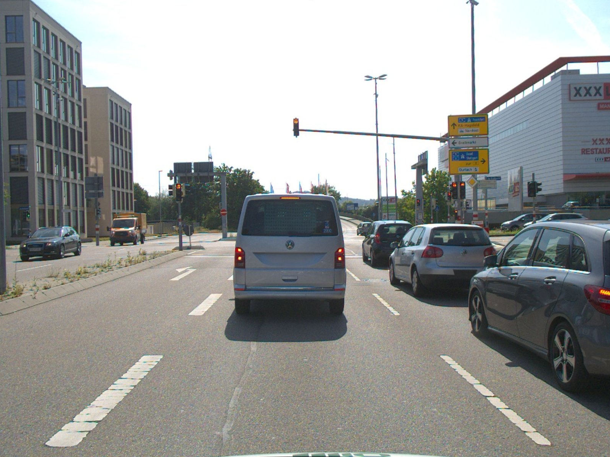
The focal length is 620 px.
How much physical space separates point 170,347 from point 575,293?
183 inches

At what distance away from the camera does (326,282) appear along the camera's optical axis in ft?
32.1

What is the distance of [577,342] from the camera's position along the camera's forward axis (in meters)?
5.57

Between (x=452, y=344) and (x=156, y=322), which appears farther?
(x=156, y=322)

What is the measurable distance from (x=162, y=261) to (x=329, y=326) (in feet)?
46.7

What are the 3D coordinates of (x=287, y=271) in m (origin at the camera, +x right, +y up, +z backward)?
(-0.27, -0.65, -9.76)

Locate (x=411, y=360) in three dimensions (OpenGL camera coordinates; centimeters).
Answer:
(119, -140, -683)

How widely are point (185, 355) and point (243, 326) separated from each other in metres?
1.97

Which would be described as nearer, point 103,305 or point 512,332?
point 512,332

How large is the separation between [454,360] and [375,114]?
171ft

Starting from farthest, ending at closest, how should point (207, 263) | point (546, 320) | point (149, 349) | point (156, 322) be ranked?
1. point (207, 263)
2. point (156, 322)
3. point (149, 349)
4. point (546, 320)

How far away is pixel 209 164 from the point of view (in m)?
56.5

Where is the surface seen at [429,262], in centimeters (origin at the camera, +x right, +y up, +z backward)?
(251, -66, -1246)

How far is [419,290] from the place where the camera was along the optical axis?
12763 millimetres

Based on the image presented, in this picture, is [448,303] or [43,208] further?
[43,208]

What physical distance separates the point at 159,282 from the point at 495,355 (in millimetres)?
10359

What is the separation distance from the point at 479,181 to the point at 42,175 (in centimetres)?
5732

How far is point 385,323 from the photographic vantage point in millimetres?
9468

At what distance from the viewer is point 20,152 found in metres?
71.0

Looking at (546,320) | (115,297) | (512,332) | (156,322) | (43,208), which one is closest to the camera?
(546,320)

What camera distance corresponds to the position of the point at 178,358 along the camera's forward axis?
22.8 ft

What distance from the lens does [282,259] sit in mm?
9789

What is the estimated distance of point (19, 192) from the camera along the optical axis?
70741 millimetres
